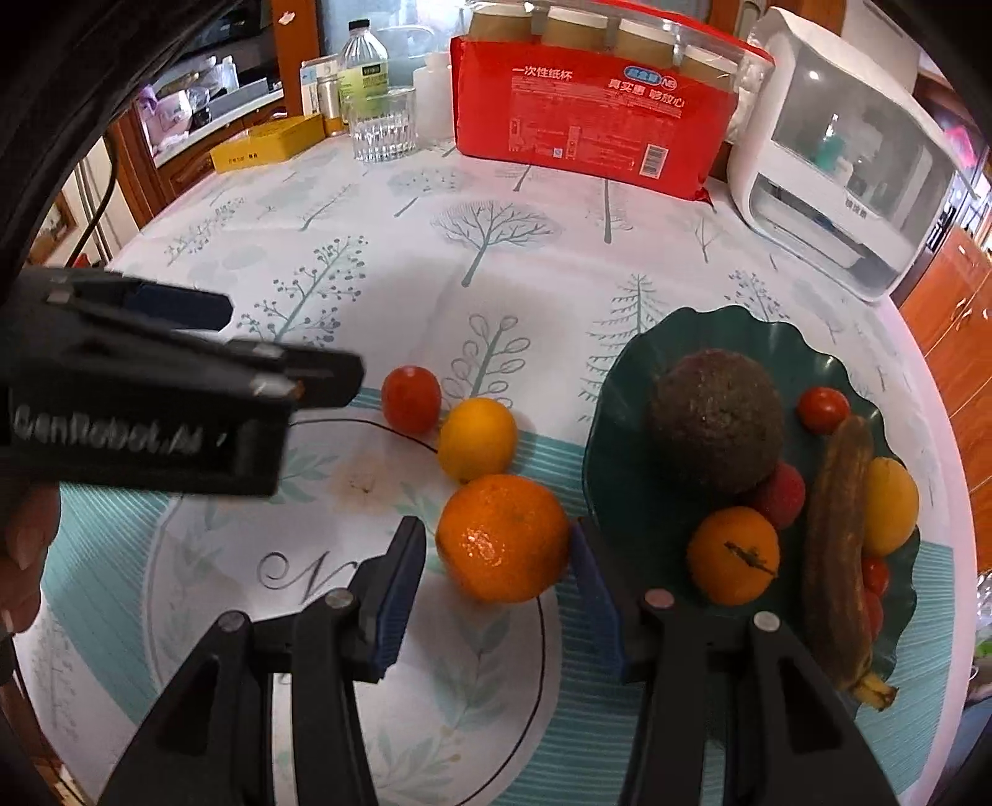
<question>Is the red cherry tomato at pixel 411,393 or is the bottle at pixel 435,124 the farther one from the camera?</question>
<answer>the bottle</answer>
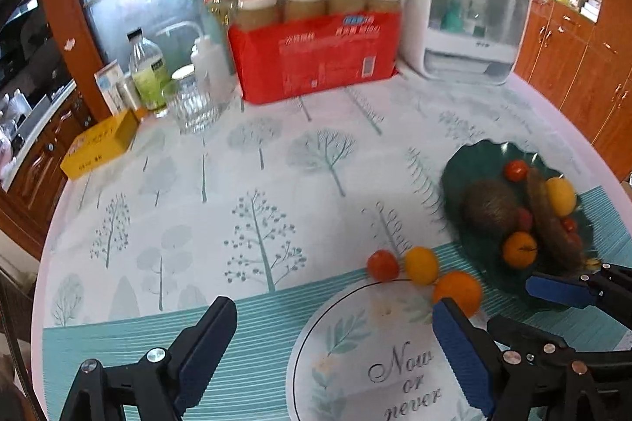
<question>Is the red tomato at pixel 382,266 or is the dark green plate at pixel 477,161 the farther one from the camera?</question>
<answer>the dark green plate</answer>
